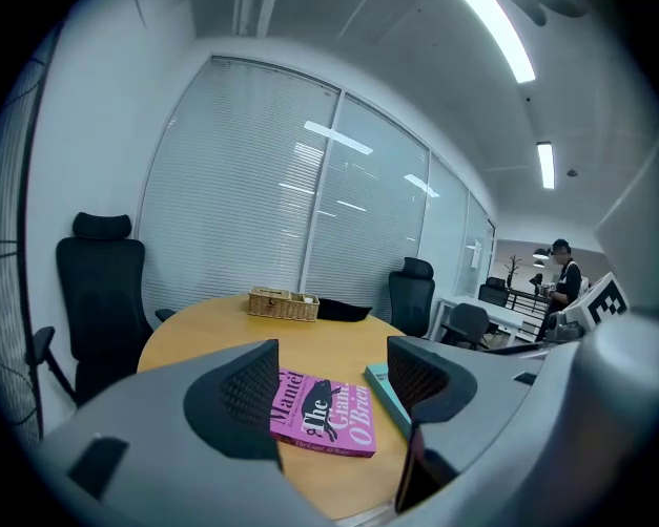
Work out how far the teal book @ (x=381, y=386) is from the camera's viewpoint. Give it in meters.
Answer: 0.321
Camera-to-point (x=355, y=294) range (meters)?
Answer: 1.189
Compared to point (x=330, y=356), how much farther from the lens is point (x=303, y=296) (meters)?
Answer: 0.283
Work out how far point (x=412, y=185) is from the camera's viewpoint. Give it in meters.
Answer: 1.262
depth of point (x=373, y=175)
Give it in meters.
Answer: 1.090
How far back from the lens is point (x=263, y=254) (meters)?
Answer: 0.883
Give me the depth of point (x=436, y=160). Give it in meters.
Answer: 1.379
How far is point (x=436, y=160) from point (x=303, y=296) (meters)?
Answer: 1.967
